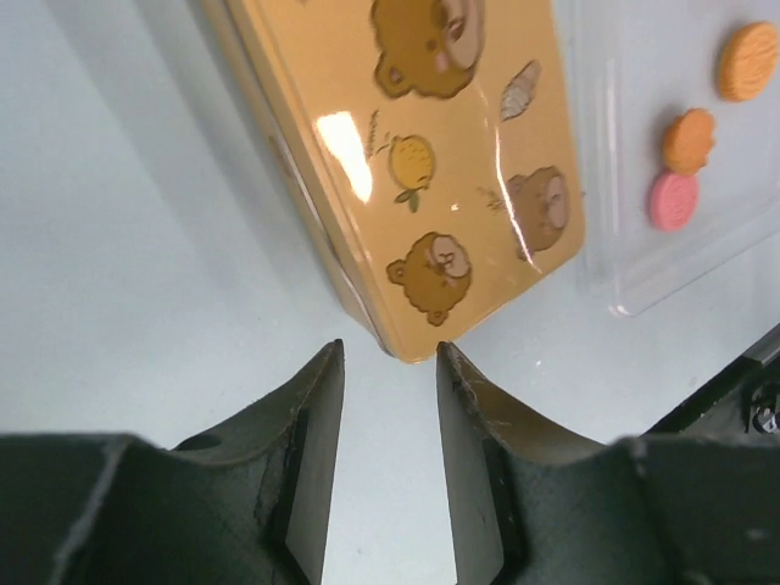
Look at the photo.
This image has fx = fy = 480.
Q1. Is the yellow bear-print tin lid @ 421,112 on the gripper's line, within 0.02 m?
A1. No.

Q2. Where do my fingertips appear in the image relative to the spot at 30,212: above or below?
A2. Below.

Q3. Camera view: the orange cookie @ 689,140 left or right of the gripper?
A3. Right.

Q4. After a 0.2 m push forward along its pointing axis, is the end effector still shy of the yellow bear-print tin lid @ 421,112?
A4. No.

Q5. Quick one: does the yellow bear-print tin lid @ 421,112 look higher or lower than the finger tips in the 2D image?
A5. Higher.

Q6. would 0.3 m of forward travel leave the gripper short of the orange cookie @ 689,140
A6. No.

